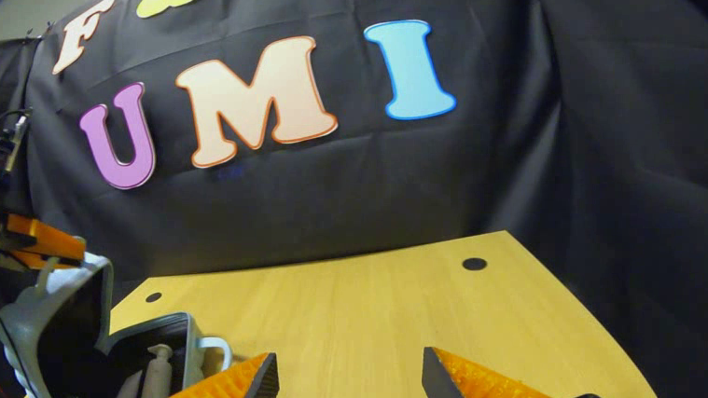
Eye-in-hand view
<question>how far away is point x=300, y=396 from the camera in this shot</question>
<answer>It's 0.322 m away.</answer>
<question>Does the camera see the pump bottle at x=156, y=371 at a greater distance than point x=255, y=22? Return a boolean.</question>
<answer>False</answer>
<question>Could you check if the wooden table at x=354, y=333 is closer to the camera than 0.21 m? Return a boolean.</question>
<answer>False</answer>
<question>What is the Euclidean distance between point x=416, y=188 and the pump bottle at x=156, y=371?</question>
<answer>I'd say 0.705 m.</answer>
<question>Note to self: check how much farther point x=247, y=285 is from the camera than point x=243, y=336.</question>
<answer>Depth difference is 0.195 m.</answer>
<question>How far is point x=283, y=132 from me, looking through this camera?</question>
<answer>Around 0.670 m.</answer>
